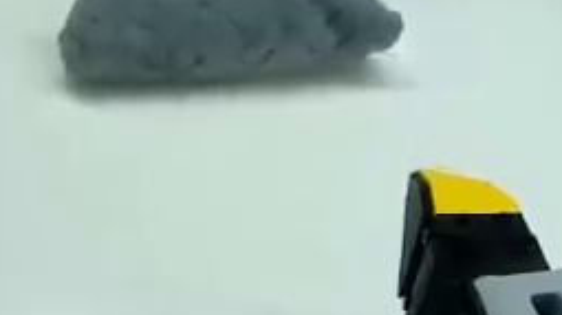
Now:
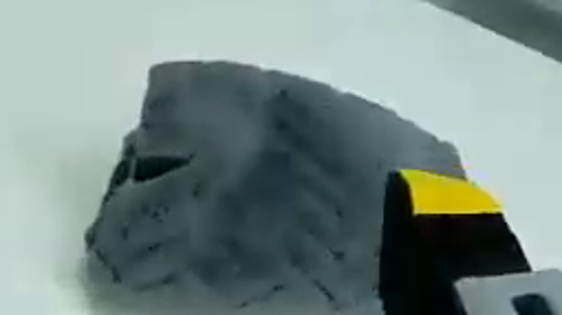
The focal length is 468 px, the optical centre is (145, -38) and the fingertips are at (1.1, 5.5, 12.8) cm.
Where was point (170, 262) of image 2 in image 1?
[134, 37]
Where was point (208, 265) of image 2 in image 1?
[167, 35]
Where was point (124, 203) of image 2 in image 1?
[89, 0]
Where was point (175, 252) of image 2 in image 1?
[137, 28]
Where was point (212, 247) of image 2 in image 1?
[168, 21]
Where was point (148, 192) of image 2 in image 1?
out of view
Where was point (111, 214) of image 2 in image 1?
[79, 9]
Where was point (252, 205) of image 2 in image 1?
out of view
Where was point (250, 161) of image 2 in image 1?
out of view
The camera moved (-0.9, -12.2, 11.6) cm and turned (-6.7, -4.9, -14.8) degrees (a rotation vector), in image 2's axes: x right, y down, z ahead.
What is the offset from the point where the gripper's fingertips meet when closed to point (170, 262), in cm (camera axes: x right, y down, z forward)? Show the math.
In image 1: (134, 37)
Lens distortion: too large to triangulate
Depth by eye ≈ 16.6 cm
Right of the camera ≈ 1.0 cm
Down from the camera ≈ 12.5 cm
From the fingertips = (right, down, depth) - fingertips = (1.0, 12.5, 16.6) - (1.1, 5.5, 12.8) = (-0.1, 7.0, 3.8) cm
Between the fingers? no
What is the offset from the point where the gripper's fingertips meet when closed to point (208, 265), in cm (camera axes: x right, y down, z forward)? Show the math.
In image 1: (167, 35)
Lens distortion: too large to triangulate
Depth by eye ≈ 16.6 cm
Right of the camera ≈ 2.6 cm
Down from the camera ≈ 12.8 cm
From the fingertips = (right, down, depth) - fingertips = (2.6, 12.8, 16.6) - (1.1, 5.5, 12.8) = (1.5, 7.3, 3.8) cm
Between the fingers? no
